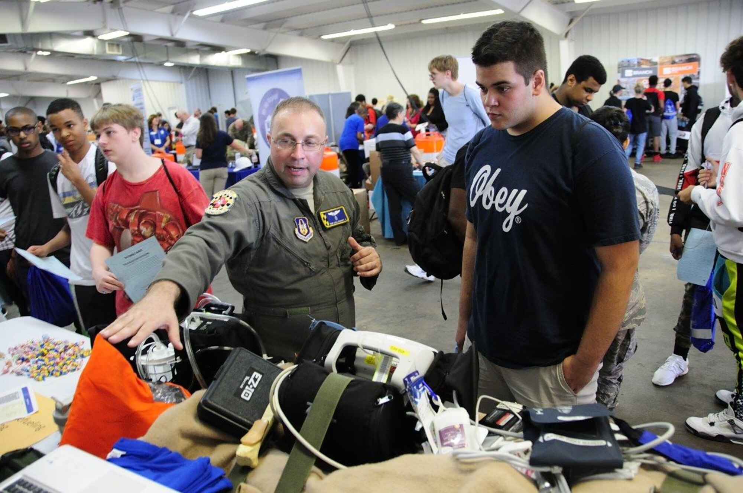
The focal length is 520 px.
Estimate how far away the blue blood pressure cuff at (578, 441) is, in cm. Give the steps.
Endpoints: (524, 437), (614, 437)
Real size ≈ 13.1 cm
Size in the image = 614 − 524 = 90 px
Depth = focal length × real size / size in the image = 520 × 13.1 / 90 = 75.7 cm
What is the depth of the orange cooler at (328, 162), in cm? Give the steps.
Endpoints: (326, 146), (338, 177)
Real size ≈ 42.9 cm
Size in the image = √((338 − 326)² + (177 − 146)²) = 33 px
Depth = focal length × real size / size in the image = 520 × 42.9 / 33 = 676.0 cm
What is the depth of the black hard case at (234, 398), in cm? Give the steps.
Endpoints: (260, 356), (218, 430)
Real size ≈ 15.4 cm
Size in the image = √((260 − 218)² + (430 − 356)²) = 85 px
Depth = focal length × real size / size in the image = 520 × 15.4 / 85 = 94.2 cm
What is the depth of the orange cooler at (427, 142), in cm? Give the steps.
Endpoints: (414, 141), (444, 141)
Real size ≈ 35.7 cm
Size in the image = 444 − 414 = 30 px
Depth = focal length × real size / size in the image = 520 × 35.7 / 30 = 618.8 cm
